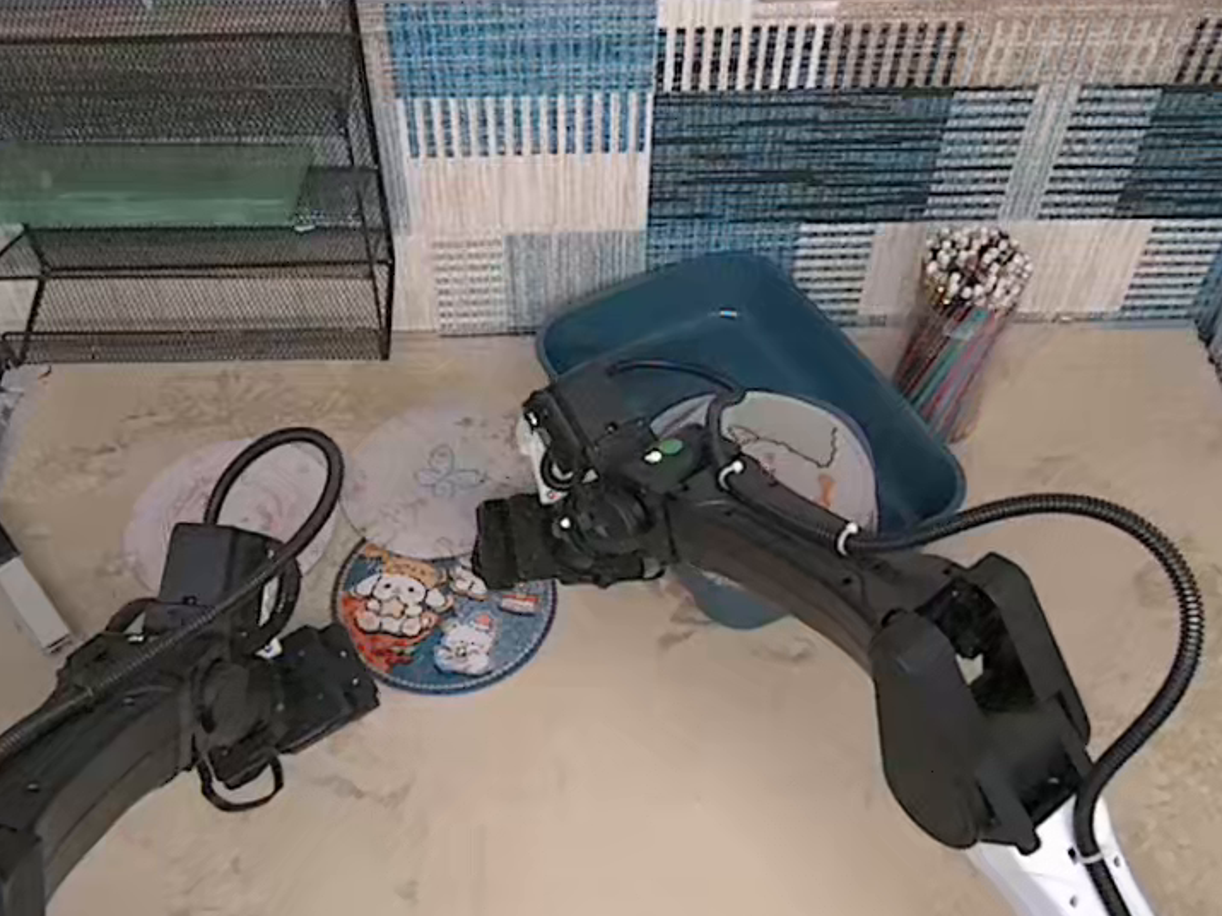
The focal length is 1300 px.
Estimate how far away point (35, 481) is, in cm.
114.2
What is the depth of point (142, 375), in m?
1.207
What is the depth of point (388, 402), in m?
1.193
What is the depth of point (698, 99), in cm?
108.2
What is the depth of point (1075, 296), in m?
1.255
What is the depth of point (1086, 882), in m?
0.654
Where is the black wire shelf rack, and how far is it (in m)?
(137, 178), 1.027 m
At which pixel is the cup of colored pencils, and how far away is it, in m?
(975, 274), 1.027 m
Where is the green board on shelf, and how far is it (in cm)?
(19, 187), 100.2 cm
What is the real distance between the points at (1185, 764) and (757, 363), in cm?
49.3
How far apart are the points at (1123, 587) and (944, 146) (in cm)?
40.2
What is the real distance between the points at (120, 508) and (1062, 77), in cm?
87.1
